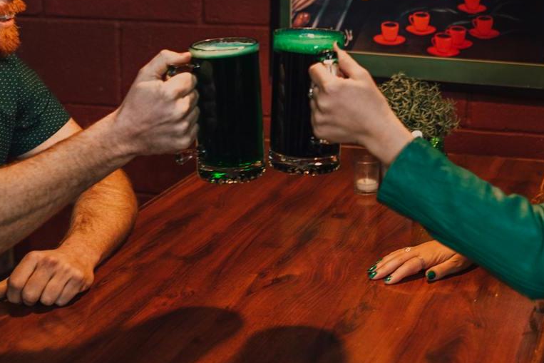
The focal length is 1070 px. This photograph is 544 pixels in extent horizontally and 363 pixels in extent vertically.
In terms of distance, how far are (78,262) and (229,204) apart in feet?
1.62

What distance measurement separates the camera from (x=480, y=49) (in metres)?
2.57

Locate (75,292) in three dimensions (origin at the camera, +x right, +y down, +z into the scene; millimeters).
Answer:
(-296, 166, 1638)

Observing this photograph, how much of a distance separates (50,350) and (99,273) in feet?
0.99

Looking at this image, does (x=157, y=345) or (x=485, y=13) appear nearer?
(x=157, y=345)

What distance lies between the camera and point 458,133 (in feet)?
8.71

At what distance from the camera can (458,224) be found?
1.40 meters

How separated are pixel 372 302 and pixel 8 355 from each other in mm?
537

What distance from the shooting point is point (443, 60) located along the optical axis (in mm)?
2603

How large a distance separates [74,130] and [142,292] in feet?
2.26

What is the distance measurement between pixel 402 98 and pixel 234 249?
20.2 inches

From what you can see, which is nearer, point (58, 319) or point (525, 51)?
point (58, 319)

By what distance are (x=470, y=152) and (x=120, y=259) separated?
1133mm

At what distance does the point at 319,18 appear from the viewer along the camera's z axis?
2676 millimetres

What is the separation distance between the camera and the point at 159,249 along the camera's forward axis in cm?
187

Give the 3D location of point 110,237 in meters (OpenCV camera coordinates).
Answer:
(-0.28, 0.09, 1.84)

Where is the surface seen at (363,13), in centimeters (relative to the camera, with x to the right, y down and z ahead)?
(23, -42, 265)

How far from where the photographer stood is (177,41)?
2829mm

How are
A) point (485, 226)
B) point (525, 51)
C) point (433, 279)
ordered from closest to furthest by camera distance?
point (485, 226) < point (433, 279) < point (525, 51)

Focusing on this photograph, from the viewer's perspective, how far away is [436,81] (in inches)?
103

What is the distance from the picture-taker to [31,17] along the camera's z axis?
294 centimetres

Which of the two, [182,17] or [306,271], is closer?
[306,271]

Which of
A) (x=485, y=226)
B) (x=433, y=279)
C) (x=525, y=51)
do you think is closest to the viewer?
(x=485, y=226)
